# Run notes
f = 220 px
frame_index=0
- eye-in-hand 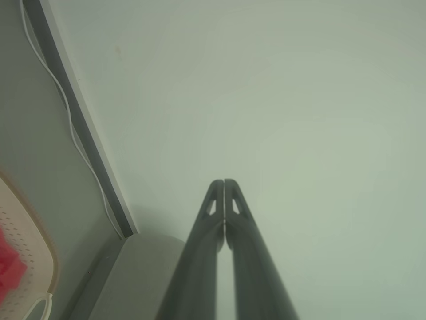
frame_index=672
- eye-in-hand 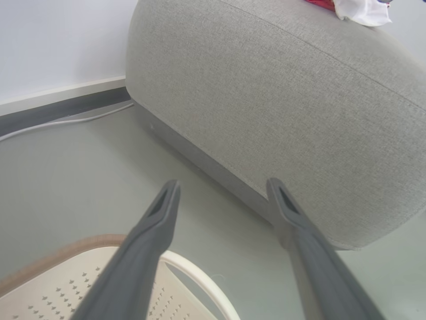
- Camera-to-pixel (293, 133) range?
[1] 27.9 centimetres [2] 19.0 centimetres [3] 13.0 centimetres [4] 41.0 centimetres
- [1] 27.9 centimetres
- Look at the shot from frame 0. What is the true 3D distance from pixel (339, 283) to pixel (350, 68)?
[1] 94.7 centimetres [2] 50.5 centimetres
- [1] 94.7 centimetres
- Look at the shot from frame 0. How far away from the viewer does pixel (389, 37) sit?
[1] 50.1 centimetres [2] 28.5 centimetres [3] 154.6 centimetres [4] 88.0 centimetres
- [1] 50.1 centimetres
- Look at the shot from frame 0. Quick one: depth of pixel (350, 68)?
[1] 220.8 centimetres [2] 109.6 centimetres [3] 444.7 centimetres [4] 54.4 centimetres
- [4] 54.4 centimetres
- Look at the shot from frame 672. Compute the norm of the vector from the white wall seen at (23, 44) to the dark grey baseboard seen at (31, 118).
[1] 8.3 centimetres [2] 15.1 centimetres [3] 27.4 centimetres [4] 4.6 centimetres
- [2] 15.1 centimetres
